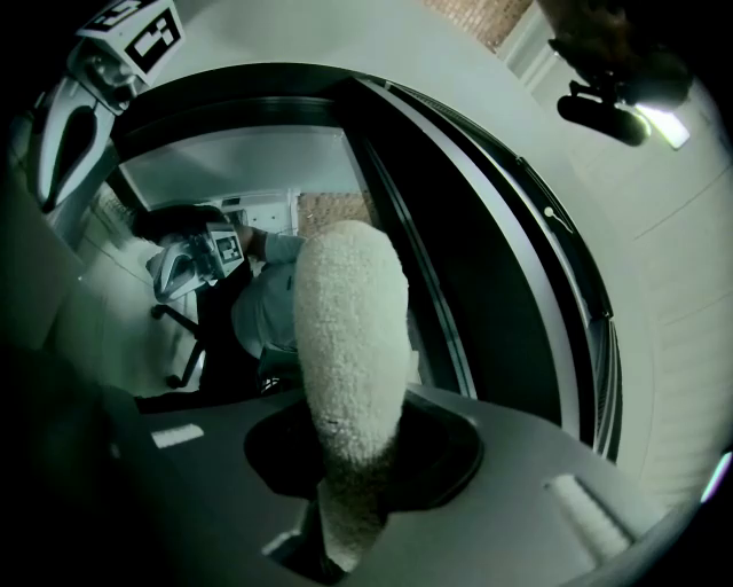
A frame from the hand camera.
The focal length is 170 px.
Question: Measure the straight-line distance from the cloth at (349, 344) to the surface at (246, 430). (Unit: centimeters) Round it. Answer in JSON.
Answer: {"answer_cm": 5}

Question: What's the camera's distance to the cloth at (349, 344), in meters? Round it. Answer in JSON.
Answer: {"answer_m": 0.06}

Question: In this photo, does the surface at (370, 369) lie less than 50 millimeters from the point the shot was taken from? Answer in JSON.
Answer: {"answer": false}

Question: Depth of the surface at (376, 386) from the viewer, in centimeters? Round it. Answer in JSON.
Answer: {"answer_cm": 6}

